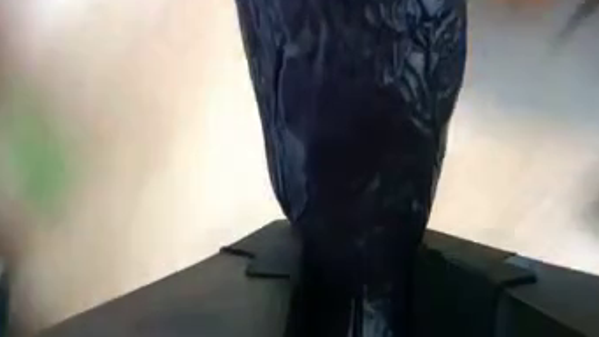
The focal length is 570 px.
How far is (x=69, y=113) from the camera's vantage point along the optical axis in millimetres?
301

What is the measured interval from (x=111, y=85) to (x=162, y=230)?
82 millimetres

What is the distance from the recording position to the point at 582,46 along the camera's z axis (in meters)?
0.269

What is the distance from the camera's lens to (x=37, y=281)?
0.296 meters

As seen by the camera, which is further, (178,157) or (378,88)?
(178,157)

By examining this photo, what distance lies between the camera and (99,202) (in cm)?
29.5

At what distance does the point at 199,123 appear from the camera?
29.1 cm

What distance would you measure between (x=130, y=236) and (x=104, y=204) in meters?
0.022

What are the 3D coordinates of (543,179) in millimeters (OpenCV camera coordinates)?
(114, 5, 267)

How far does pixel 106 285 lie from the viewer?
0.953ft

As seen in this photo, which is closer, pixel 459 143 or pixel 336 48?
pixel 336 48

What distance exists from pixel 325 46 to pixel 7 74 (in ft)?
0.948

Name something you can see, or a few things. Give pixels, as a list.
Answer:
- dark purple eggplant (346,64)

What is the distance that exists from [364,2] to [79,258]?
0.264m

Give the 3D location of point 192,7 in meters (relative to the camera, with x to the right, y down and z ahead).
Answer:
(-0.057, -0.085, 0.296)

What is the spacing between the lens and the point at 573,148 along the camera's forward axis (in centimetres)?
26.6

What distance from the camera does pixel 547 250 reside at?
0.866 feet
